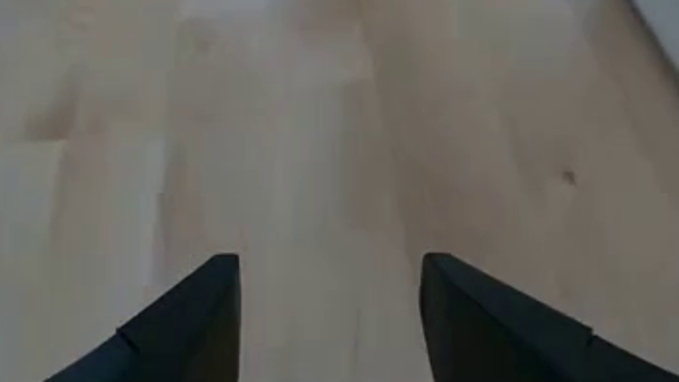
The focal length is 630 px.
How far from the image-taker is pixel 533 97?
0.816ft

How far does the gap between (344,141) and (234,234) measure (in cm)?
5.6

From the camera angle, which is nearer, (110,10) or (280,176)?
(280,176)

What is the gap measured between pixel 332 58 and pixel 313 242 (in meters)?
0.09

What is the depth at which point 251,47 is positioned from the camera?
27.9 cm

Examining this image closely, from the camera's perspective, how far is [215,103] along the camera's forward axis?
0.26 meters

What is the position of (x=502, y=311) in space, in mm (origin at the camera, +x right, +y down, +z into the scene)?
(21, 16, 84)

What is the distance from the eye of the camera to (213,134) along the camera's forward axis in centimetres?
24.8

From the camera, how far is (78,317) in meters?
0.20

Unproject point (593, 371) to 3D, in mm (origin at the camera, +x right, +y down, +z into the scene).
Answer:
(26, 19, 69)

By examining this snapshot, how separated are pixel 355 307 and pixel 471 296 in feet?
0.37

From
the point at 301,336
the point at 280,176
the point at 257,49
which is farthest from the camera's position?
the point at 257,49

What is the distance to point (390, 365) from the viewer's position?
188 millimetres

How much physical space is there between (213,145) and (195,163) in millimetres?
10

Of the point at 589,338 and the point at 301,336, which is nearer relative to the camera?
the point at 589,338

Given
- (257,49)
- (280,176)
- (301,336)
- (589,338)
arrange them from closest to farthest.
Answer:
(589,338), (301,336), (280,176), (257,49)

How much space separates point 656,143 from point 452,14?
0.10 m

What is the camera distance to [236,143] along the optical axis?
0.24 metres

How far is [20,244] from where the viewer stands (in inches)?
8.71

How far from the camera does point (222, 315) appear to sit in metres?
0.08

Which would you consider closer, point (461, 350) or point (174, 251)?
point (461, 350)

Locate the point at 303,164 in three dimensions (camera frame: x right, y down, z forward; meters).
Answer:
(-0.014, -0.010, 0.235)
